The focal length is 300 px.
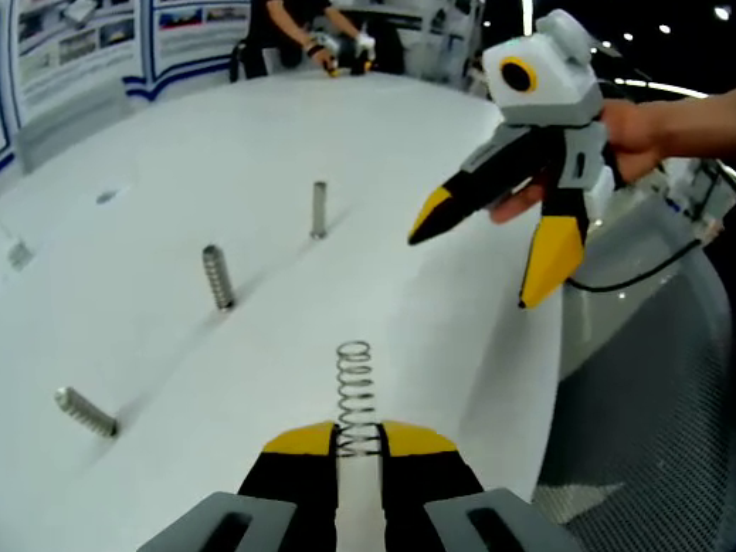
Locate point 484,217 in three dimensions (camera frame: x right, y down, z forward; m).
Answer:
(0.154, -0.077, 0.373)

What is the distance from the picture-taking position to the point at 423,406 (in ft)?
0.62

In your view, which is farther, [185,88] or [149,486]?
[185,88]

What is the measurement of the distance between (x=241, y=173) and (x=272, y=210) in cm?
11.3

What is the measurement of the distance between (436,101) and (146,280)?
109.6 centimetres

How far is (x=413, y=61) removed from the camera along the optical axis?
1896 millimetres

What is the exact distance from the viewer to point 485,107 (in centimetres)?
113.1

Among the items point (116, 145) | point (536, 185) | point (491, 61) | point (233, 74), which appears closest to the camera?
point (491, 61)

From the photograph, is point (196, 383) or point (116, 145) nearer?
point (196, 383)

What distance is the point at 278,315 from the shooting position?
0.737 feet

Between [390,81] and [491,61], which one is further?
[390,81]

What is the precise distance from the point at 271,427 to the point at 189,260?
179 mm

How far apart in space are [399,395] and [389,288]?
0.10 m

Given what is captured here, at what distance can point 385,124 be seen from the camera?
621mm

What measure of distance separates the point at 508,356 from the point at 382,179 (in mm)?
288

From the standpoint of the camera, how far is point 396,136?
21.99 inches

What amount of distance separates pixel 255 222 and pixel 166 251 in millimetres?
102

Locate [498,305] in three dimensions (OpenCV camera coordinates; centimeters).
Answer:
(12.3, 2.7, 26.3)

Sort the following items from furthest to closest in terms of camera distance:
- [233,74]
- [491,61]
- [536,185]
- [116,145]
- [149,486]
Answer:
[233,74], [116,145], [536,185], [491,61], [149,486]

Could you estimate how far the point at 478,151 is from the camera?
0.705ft

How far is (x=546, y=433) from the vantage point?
176 millimetres

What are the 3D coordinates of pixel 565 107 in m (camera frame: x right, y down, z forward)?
(0.126, -0.106, 0.137)

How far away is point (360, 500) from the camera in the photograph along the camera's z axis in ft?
0.46
